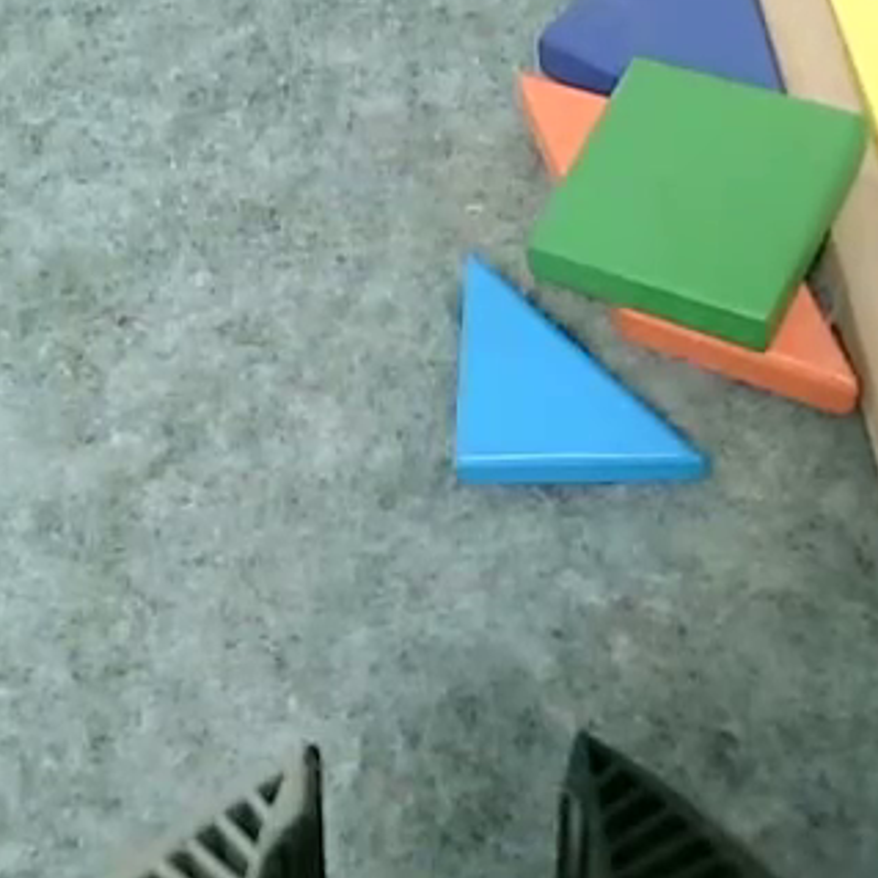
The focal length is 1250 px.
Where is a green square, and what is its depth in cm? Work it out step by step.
Position in the image: (700, 185)
Opposite edges: (577, 161), (824, 237)
Size in pixels = √((824 - 577)² + (237 - 161)²) = 258 px
Actual size ≈ 3.4 cm
Depth = focal length × actual size / size in pixels = 1250 × 3.4 / 258 = 16.5 cm
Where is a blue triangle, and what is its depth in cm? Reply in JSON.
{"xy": [543, 394], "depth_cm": 16.3}
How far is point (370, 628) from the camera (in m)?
0.16
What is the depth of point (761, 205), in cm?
16.0
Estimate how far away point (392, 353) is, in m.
0.17
